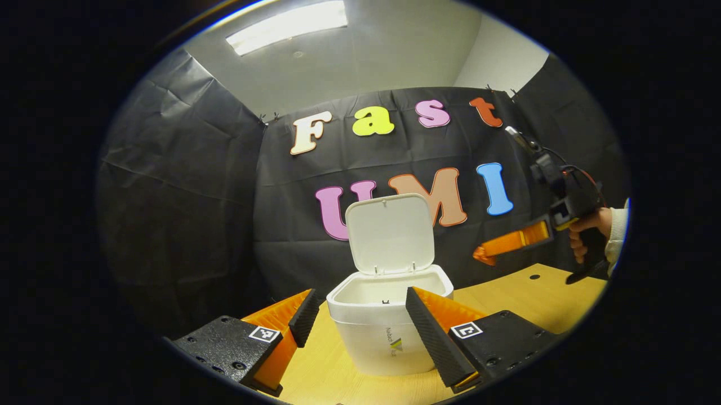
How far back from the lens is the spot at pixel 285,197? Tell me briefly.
Roughly 34.0 inches from the viewpoint.
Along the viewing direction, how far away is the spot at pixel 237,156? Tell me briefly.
It's 28.7 inches away.
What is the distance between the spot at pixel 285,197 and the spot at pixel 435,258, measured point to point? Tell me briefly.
~31.6 inches
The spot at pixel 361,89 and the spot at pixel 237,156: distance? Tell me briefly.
Looks like 73.5 inches.
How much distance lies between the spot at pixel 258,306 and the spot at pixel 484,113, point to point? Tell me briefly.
It's about 67.9 inches.
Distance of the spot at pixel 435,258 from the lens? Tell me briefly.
28.0 inches, roughly.
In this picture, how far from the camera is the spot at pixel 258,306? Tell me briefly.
Somewhere near 26.0 inches.
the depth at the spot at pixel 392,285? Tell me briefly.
It's roughly 14.4 inches from the lens.
